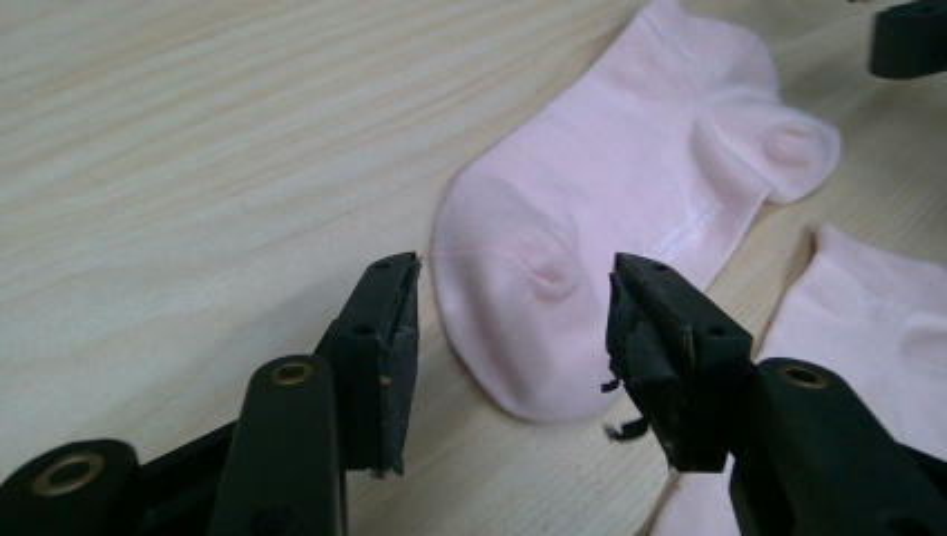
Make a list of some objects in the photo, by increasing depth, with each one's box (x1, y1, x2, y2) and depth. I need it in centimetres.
- pink sock: [654, 226, 947, 536], 17.5 cm
- pink sock: [431, 0, 840, 422], 18.3 cm

